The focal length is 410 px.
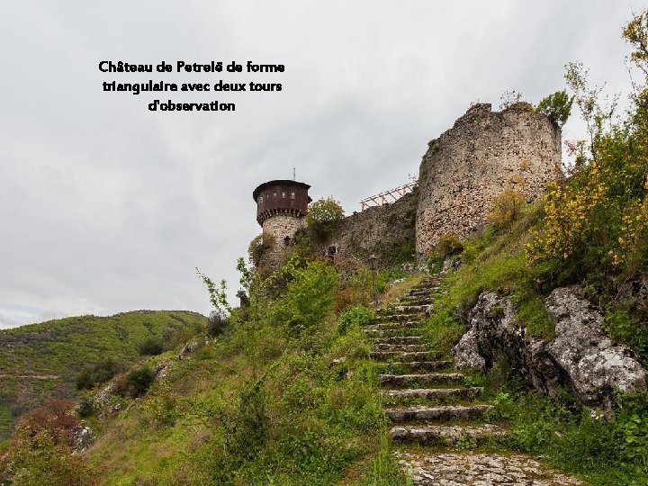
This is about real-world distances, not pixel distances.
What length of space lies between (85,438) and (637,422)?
21.7 m

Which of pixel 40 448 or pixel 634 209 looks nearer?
pixel 634 209

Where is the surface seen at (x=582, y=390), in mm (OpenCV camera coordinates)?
(2948, 1677, 4645)

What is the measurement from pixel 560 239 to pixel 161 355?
27.9 metres

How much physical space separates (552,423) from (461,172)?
1533 centimetres

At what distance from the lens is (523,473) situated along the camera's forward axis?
4168 millimetres

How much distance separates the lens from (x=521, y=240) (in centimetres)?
904

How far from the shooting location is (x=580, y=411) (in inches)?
186

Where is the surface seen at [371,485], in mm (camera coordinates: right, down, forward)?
(482, 2473, 4156)

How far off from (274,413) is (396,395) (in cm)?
190

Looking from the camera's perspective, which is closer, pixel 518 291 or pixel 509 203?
pixel 518 291

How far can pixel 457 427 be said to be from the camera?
17.6 ft

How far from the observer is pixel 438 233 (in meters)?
19.1

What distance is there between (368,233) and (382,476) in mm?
22313

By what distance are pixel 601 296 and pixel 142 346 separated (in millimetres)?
38125

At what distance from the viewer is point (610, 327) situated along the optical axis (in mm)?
4875

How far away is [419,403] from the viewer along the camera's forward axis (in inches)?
240

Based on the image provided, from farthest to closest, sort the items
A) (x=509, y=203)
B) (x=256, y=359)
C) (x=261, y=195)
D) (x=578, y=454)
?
1. (x=261, y=195)
2. (x=509, y=203)
3. (x=256, y=359)
4. (x=578, y=454)

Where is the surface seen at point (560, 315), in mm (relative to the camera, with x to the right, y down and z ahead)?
(3201, 982, 5523)

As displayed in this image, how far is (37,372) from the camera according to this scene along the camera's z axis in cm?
4875

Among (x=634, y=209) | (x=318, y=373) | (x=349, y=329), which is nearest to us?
(x=634, y=209)

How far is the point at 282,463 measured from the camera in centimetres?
501

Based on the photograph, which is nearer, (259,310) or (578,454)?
(578,454)
